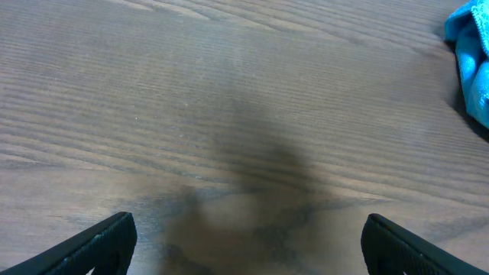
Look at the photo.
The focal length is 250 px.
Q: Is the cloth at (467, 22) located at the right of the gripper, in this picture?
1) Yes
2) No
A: 1) Yes
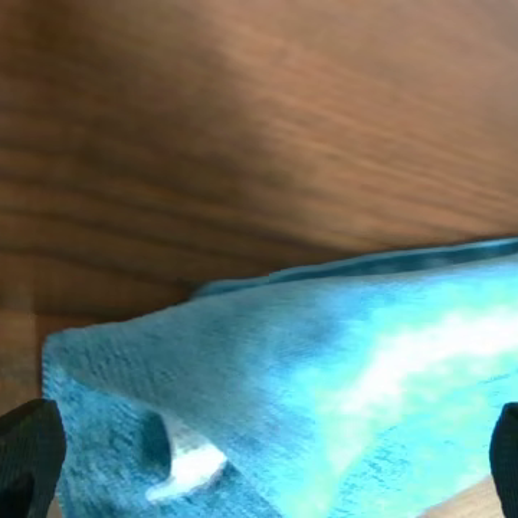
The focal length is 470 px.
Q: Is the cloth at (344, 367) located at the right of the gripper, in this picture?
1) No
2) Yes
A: 2) Yes
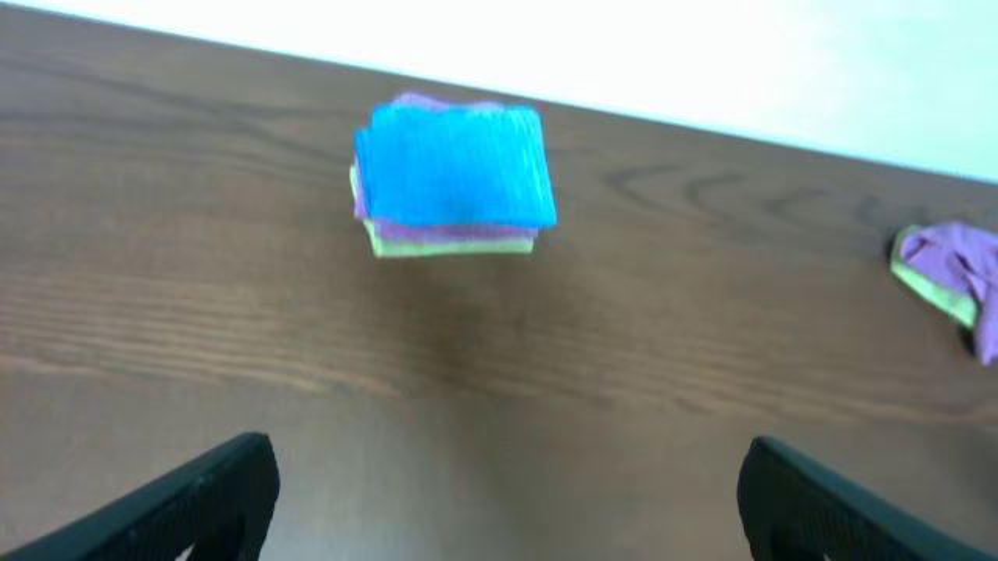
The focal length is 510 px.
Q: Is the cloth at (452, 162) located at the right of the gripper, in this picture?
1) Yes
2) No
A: 2) No
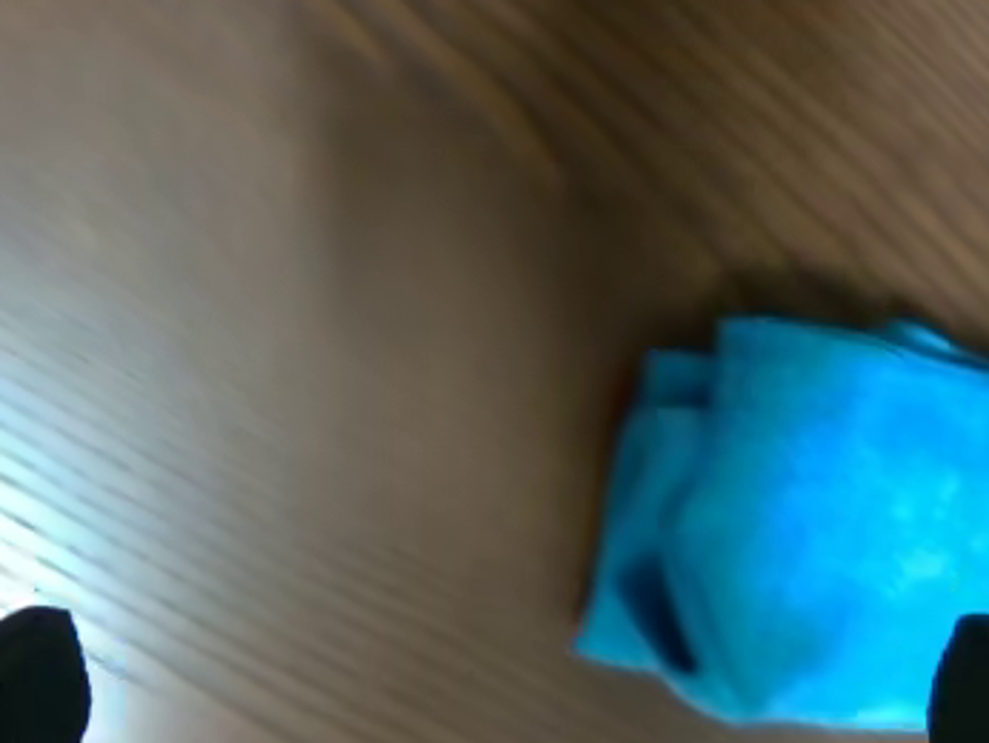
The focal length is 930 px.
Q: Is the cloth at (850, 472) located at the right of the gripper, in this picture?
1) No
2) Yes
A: 2) Yes
